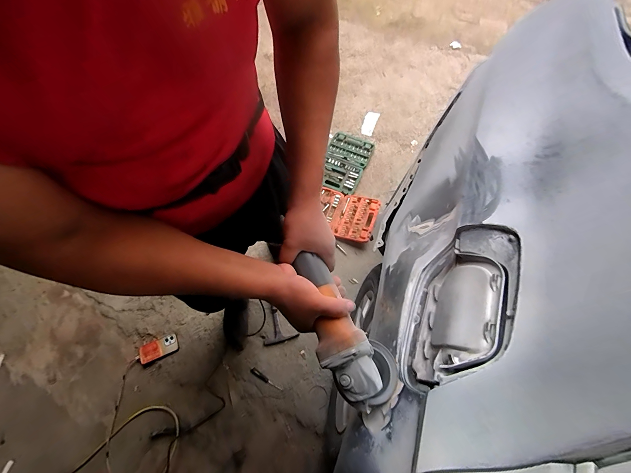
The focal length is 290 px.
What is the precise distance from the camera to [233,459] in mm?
1043

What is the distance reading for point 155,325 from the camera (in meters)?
1.287

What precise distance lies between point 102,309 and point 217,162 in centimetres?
133.7

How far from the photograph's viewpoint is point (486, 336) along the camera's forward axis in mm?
372

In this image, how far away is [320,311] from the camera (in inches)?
16.38

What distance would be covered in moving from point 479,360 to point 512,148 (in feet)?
1.168

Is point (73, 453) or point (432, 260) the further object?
point (73, 453)

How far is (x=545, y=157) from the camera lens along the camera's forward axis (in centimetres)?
44.3

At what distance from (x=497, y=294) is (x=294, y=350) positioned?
100.5 centimetres

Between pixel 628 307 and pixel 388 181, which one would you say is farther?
pixel 388 181

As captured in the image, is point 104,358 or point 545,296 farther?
point 104,358

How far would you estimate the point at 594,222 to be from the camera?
348 millimetres

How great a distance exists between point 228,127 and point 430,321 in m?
0.414

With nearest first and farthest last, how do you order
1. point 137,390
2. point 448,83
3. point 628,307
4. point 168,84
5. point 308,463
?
point 168,84
point 628,307
point 308,463
point 137,390
point 448,83

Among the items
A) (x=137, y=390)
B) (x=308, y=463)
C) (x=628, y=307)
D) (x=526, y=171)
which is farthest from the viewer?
(x=137, y=390)

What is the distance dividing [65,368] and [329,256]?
1420 mm

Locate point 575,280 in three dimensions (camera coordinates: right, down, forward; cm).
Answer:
(30.3, 5.1, 33.2)

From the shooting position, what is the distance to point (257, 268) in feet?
1.349

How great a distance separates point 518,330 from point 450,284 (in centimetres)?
11.7

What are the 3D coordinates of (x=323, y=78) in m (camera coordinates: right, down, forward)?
(0.011, -0.223, 0.402)

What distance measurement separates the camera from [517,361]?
33.4 cm

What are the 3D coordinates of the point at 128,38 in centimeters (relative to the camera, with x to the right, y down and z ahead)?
(-13.0, -13.8, 19.9)

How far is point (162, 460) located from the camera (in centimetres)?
106.2
